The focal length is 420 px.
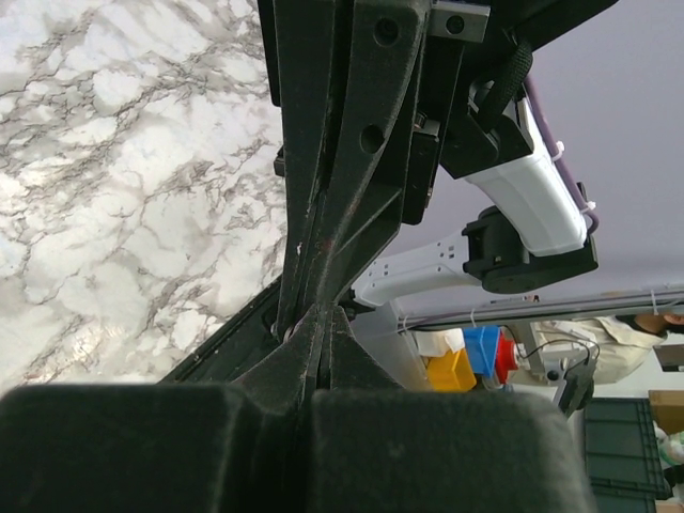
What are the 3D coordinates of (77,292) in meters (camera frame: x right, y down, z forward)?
(-0.285, 0.033, 0.443)

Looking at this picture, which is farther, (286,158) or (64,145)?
(64,145)

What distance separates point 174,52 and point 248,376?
0.645 meters

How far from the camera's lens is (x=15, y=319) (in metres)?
0.394

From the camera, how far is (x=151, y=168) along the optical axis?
0.537 metres

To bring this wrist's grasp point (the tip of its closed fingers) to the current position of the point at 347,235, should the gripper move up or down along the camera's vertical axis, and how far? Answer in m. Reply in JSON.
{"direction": "up", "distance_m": 0.029}

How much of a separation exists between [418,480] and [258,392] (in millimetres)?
50

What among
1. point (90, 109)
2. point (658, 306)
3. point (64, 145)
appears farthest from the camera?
point (658, 306)

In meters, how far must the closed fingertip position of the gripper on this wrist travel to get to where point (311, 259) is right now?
0.020

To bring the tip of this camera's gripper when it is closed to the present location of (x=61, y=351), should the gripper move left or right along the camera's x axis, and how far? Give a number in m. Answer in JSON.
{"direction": "left", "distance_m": 0.282}

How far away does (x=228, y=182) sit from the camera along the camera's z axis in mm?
644

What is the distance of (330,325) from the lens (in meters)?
0.120

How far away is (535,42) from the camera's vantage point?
0.705 ft

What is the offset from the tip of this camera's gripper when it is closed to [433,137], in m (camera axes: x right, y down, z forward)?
(0.042, -0.069, 0.019)

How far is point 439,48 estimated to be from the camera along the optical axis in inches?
5.97

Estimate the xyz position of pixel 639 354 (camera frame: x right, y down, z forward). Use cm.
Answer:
(105.4, 33.1, 148.0)

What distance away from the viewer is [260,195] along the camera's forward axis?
0.699m

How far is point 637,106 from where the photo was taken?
653 millimetres

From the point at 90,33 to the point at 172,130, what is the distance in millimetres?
139

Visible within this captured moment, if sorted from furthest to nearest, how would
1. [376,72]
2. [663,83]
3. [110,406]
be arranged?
[663,83], [376,72], [110,406]

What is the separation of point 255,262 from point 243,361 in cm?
15.5

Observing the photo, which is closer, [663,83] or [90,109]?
[90,109]

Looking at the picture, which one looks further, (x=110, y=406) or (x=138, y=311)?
(x=138, y=311)

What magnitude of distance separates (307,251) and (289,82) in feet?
0.192

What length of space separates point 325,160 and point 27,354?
0.405m

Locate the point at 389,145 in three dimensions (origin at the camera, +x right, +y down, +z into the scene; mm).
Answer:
(18, -46, 167)

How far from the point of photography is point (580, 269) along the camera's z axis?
0.410 m
